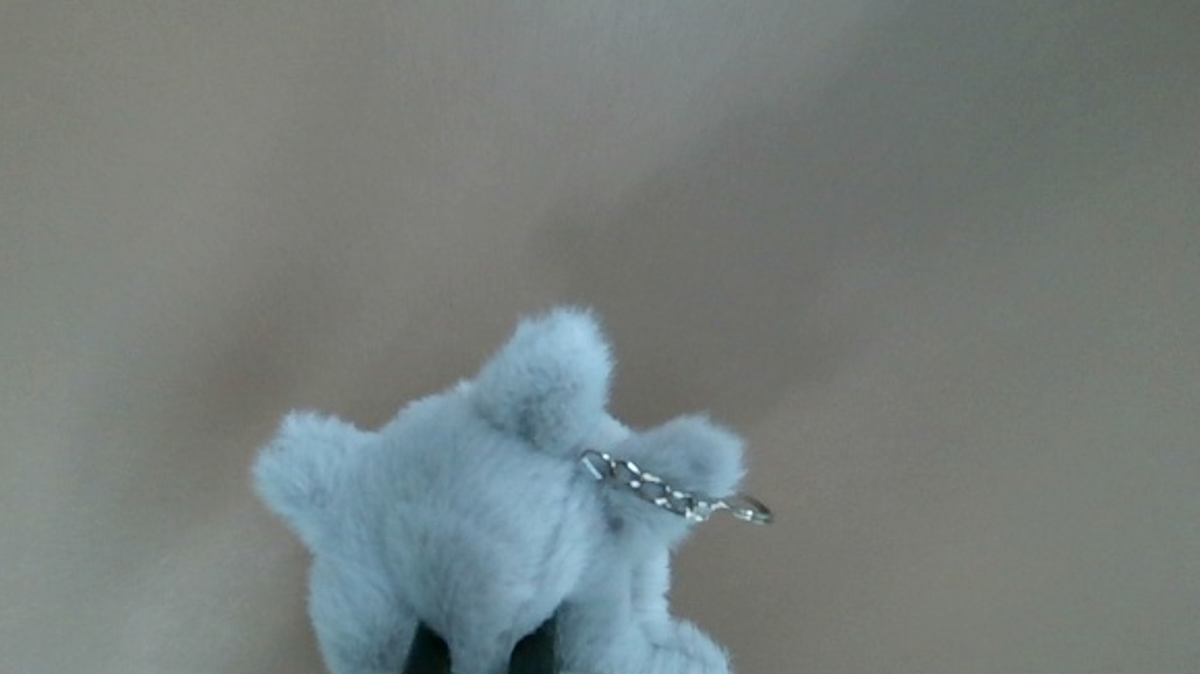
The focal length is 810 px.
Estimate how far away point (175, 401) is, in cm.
30.4
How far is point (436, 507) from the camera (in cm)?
14.2
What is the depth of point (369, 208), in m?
0.291
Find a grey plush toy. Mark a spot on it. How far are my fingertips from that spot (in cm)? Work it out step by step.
Where the fingertips would meet: pixel (488, 635), depth ≈ 16.4 cm
Grey plush toy: pixel (465, 521), depth ≈ 13.9 cm
Ahead = object depth - fingertip depth = 13.9 - 16.4 = -2.5 cm
Right of the fingertips ≈ -0.2 cm
Down from the fingertips ≈ -2.9 cm
Distance = √(ahead² + right² + down²) = √((-2.5)² + (-0.2)² + (-2.9)²) = 3.8 cm
